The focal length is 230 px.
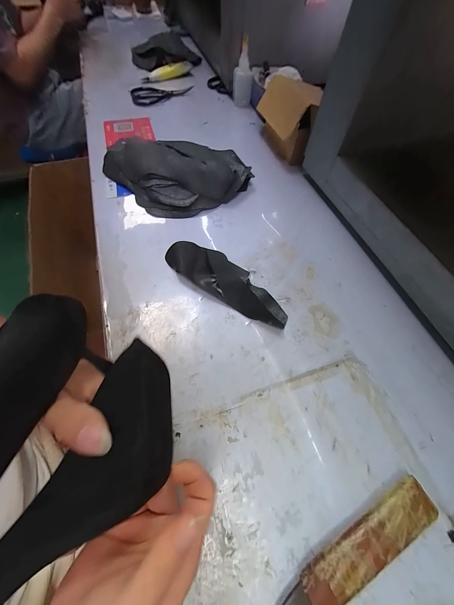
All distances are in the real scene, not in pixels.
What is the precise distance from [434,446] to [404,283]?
22.1 cm

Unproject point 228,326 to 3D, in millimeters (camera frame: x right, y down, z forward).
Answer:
(2, 37, 350)

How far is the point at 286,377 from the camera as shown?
1.035 ft

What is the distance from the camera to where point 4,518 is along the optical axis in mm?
157

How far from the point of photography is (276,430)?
285 mm

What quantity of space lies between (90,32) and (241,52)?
3.721ft

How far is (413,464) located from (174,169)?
59.2 centimetres

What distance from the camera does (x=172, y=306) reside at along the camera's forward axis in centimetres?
36.3

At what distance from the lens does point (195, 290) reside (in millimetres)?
377

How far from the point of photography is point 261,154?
61.3 centimetres

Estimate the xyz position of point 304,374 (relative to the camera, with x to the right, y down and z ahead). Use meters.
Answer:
(0.108, 0.100, 0.318)

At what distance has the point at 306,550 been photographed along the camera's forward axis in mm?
234

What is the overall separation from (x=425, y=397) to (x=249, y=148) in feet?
2.246

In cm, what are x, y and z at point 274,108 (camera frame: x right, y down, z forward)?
(11.6, -47.3, 55.9)

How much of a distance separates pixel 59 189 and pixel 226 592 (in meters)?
1.253

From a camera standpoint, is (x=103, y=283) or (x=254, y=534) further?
(x=103, y=283)

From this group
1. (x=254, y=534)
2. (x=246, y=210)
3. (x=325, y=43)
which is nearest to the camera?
(x=254, y=534)

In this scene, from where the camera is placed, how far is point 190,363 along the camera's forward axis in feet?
1.057

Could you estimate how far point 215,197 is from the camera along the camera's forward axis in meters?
0.466

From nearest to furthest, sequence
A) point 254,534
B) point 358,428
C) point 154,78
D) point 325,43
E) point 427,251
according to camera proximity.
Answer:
1. point 254,534
2. point 358,428
3. point 427,251
4. point 325,43
5. point 154,78

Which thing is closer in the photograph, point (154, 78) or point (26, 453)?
point (26, 453)

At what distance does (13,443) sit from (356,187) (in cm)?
53.0

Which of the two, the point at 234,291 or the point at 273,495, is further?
the point at 234,291
